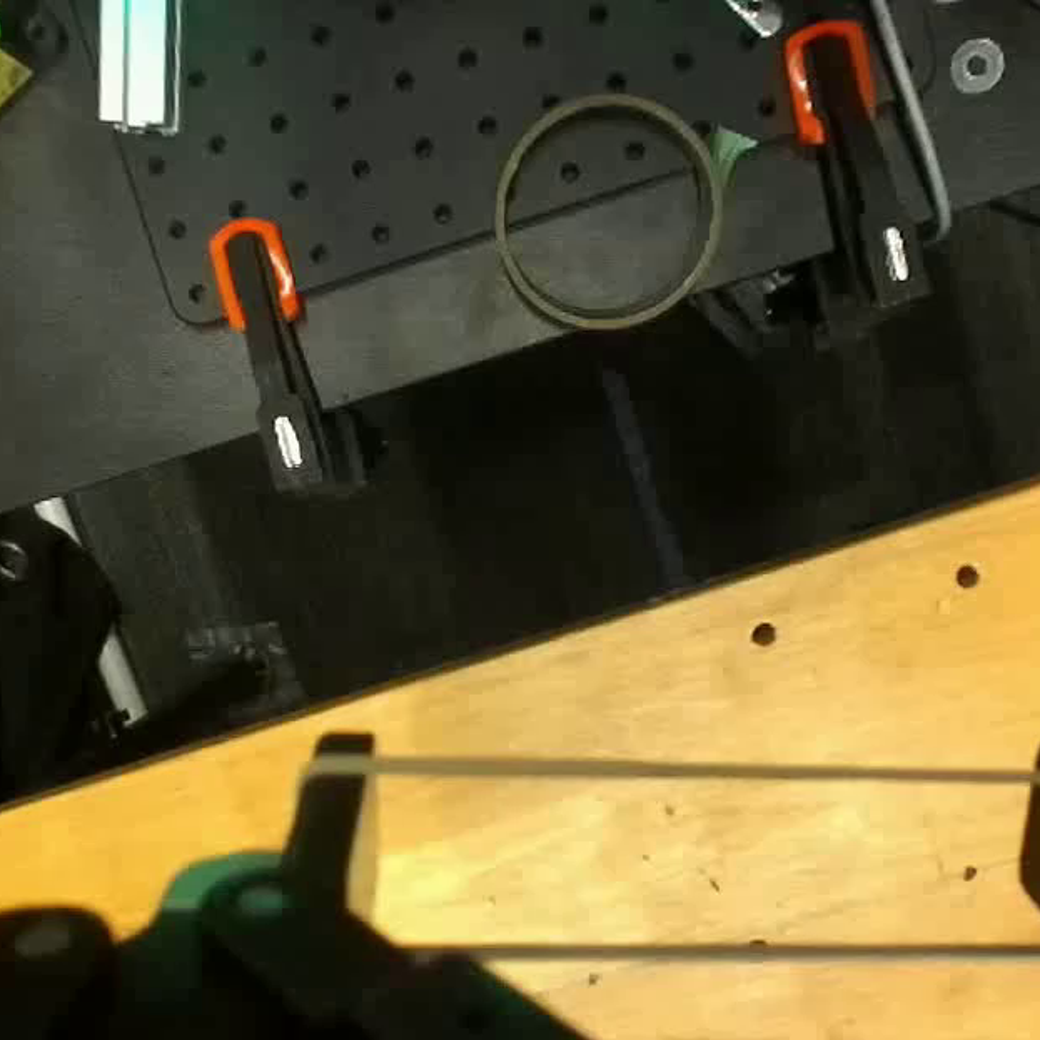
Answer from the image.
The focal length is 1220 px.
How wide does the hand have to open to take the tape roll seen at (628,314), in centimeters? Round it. ~9 centimeters
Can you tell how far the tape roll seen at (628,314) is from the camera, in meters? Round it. ~0.50 meters
